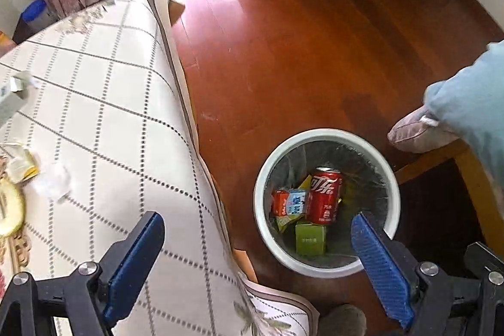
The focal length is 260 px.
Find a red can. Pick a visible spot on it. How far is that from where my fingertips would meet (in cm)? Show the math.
Where the fingertips would meet: at (255, 208), depth: about 13.1 cm
Red can: at (324, 189), depth: about 49.8 cm
Forward = object depth - fingertip depth = 49.8 - 13.1 = 36.7 cm
Right of the fingertips: about 13.4 cm
Down from the fingertips: about 6.1 cm
Total distance = sqrt(forward^2 + right^2 + down^2) = sqrt(36.7^2 + 13.4^2 + 6.1^2) = 39.5 cm
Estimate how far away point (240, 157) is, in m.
0.712
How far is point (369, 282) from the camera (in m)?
0.589
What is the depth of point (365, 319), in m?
0.511
